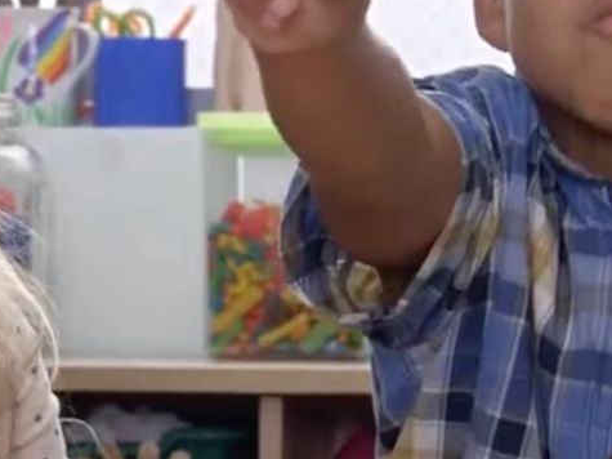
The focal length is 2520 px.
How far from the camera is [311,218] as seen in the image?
135 cm

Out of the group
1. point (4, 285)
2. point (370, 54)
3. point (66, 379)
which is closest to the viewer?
point (370, 54)

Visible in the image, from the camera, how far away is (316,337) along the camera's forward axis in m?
2.63

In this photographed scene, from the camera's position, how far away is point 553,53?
1343 millimetres

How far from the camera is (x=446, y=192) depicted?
1.33 metres

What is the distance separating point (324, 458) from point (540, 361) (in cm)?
138

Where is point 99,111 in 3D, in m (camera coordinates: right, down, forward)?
(-0.24, -0.14, 2.91)

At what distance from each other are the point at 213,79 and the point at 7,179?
38 cm

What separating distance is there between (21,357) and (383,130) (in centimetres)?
25

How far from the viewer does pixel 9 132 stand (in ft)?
9.12

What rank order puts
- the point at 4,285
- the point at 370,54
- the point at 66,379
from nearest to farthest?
1. the point at 370,54
2. the point at 4,285
3. the point at 66,379

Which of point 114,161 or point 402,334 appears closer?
point 402,334

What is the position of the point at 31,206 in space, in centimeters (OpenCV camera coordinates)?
(-30, -3, 276)

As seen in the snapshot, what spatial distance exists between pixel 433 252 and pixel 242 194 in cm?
155

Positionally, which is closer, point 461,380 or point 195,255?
point 461,380

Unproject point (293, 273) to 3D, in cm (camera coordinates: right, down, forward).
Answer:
(-1, 2, 137)

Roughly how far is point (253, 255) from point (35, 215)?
9.9 inches

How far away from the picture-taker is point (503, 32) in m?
1.43

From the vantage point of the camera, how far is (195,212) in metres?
2.80

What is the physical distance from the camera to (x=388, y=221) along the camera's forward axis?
1304mm

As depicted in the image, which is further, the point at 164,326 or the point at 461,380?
the point at 164,326

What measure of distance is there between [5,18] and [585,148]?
1583 millimetres

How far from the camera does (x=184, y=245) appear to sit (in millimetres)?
2789
